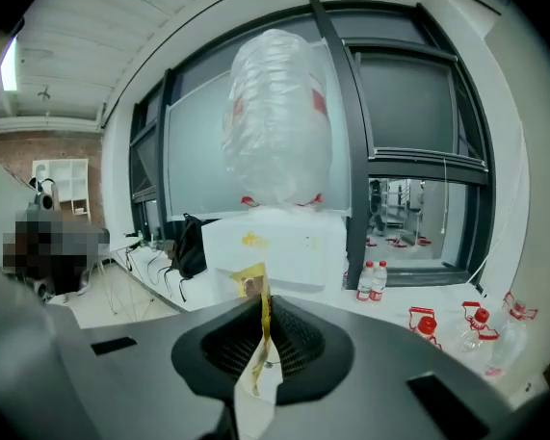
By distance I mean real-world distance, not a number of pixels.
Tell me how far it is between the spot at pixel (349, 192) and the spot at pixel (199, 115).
Around 137.7 cm

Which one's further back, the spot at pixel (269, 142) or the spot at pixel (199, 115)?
The spot at pixel (199, 115)

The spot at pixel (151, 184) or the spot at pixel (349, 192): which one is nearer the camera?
The spot at pixel (349, 192)

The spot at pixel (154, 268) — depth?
Around 102.5 cm

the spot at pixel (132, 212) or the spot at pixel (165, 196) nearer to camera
The spot at pixel (165, 196)

